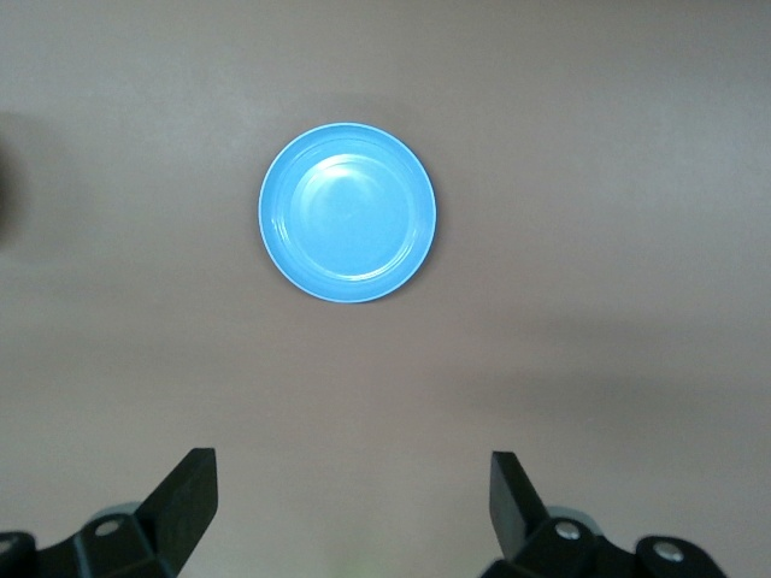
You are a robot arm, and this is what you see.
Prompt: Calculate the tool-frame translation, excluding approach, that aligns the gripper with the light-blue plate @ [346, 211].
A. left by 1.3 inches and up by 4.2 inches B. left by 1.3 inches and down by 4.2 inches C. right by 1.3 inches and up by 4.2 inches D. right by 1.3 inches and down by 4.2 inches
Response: A

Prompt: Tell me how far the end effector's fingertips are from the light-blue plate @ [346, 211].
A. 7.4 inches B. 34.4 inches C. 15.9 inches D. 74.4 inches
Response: C

